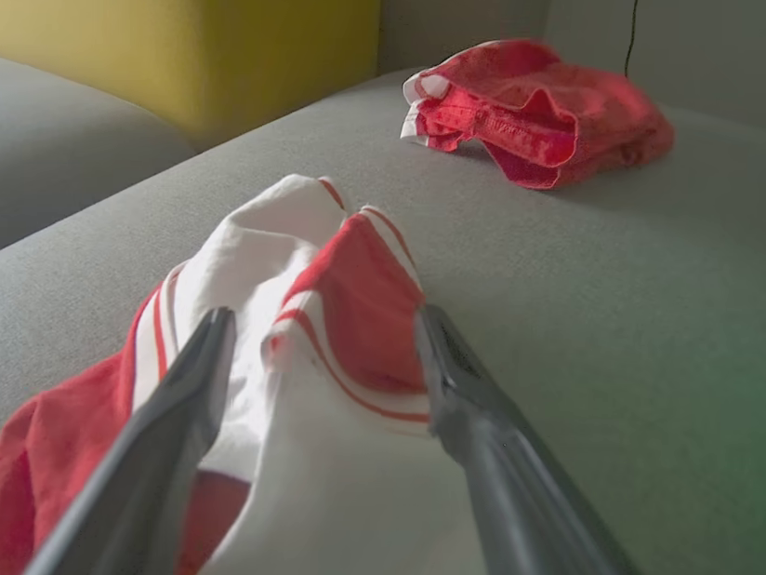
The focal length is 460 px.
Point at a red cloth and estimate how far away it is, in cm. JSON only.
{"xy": [567, 124], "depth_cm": 27.8}
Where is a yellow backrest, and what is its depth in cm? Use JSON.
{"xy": [207, 20], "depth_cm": 50.5}
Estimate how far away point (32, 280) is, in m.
0.256
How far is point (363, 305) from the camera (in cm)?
12.7
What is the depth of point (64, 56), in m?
0.727
